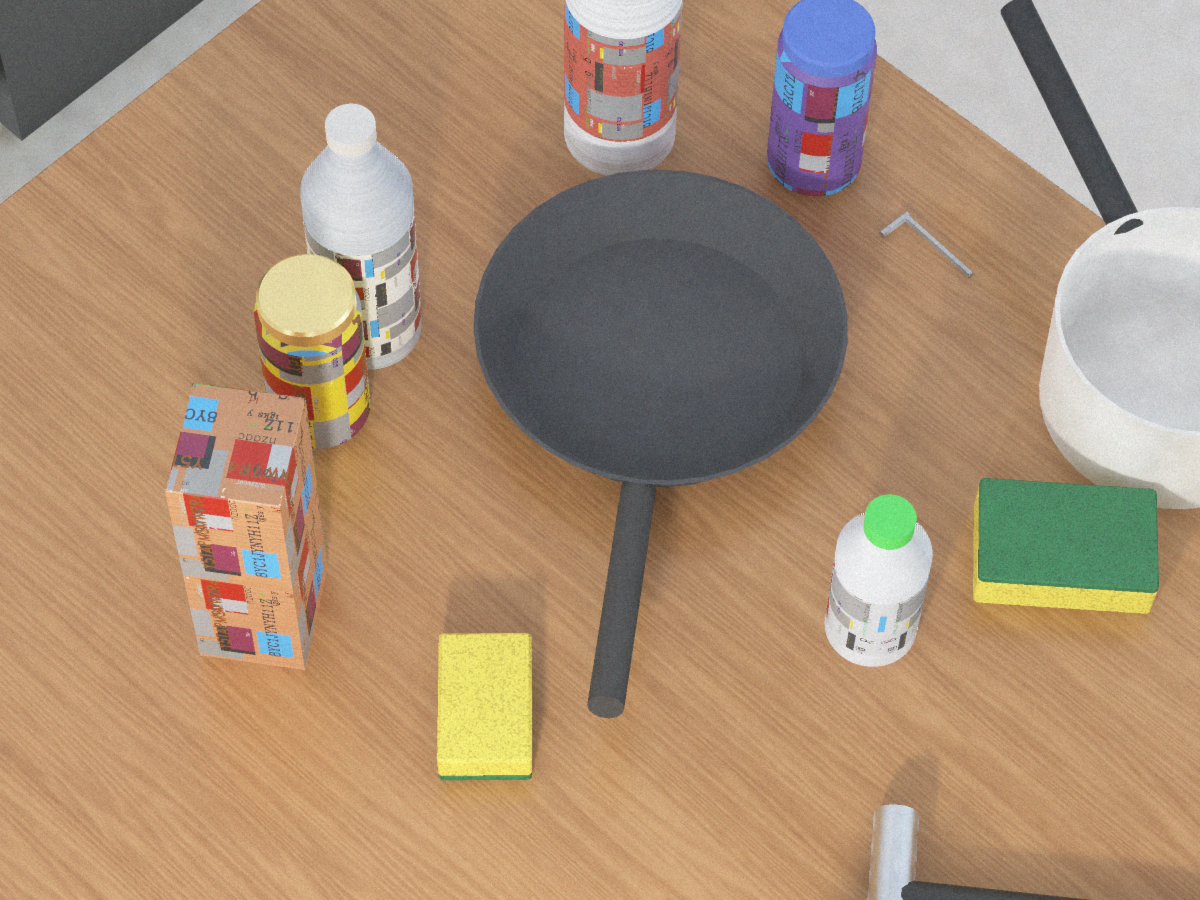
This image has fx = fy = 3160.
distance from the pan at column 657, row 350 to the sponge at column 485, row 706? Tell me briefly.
Best guess: 1.0 ft.

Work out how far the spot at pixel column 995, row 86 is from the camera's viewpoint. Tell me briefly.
Estimated at 10.9 ft.

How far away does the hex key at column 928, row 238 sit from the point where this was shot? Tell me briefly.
Depth: 6.9 ft.

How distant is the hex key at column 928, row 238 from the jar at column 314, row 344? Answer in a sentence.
The distance is about 1.5 ft.

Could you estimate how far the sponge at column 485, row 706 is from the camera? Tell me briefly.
Close to 6.2 ft.

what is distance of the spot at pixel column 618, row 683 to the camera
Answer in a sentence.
It's about 6.1 ft away.

